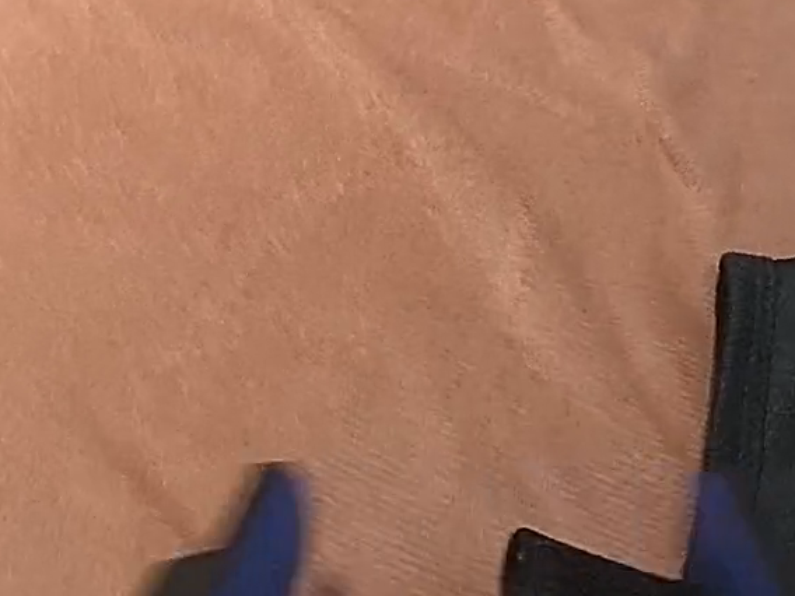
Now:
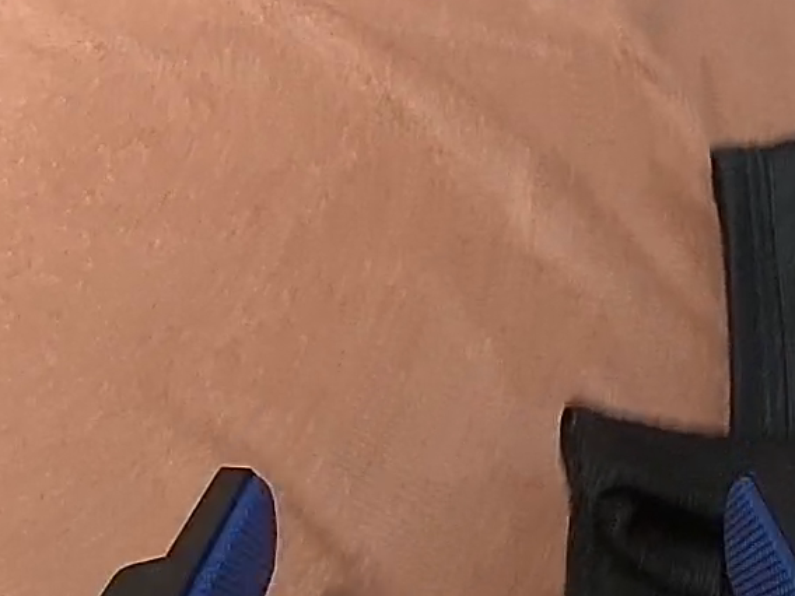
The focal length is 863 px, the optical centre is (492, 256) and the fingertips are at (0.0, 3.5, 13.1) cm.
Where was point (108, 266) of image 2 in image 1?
[58, 257]
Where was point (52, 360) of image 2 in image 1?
out of view
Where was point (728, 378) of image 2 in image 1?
[692, 509]
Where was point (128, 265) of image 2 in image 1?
[79, 259]
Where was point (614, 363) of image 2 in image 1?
[572, 470]
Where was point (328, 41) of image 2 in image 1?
[336, 53]
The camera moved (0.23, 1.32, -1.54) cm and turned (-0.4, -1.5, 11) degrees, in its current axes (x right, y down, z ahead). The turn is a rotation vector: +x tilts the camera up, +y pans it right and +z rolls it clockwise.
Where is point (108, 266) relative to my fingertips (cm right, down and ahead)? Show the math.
Match in image 1: (58, 257)
Lens distortion: too large to triangulate
Estimated depth ≈ 17.6 cm
Right of the camera ≈ -8.4 cm
Down from the camera ≈ 0.2 cm
From the fingertips = (right, down, depth) - fingertips = (-8.4, 0.2, 17.6) - (0.0, 3.5, 13.1) = (-8.4, -3.3, 4.5) cm
Between the fingers? no
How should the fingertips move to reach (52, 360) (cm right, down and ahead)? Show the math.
Match in image 1: out of view, so can't triangulate
Estimated depth ≈ 16.3 cm
Right of the camera ≈ -9.2 cm
Down from the camera ≈ 2.2 cm
From the fingertips = (right, down, depth) - fingertips = (-9.2, 2.2, 16.3) - (0.0, 3.5, 13.1) = (-9.2, -1.3, 3.2) cm
Between the fingers? no
